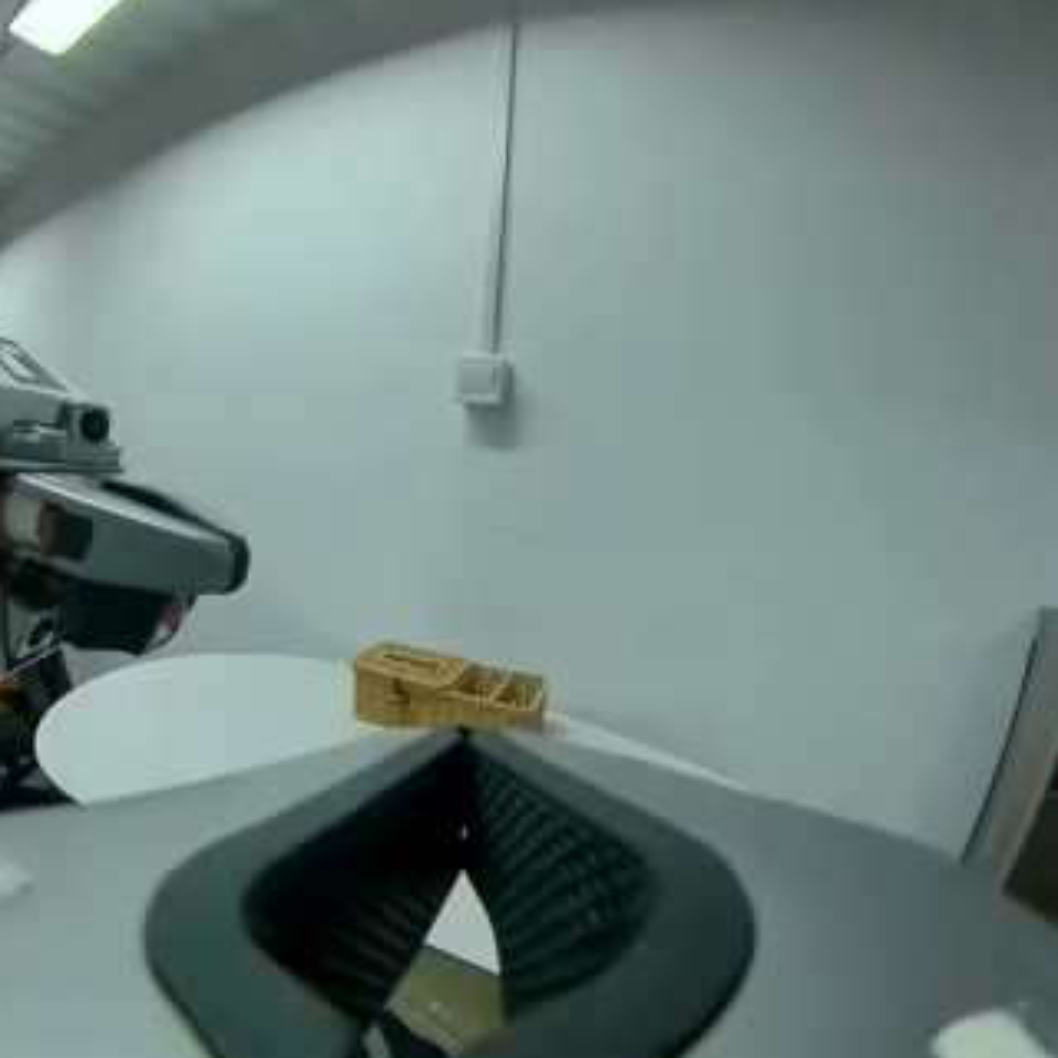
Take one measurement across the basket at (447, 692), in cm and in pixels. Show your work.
Actual size ≈ 32.5 cm
Edge pixels: (351, 685), (546, 689)
Size in pixels = √((546 − 351)² + (689 − 685)²) = 195 px
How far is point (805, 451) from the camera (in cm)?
72.9
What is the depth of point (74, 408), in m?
0.232
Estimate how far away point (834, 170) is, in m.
0.684
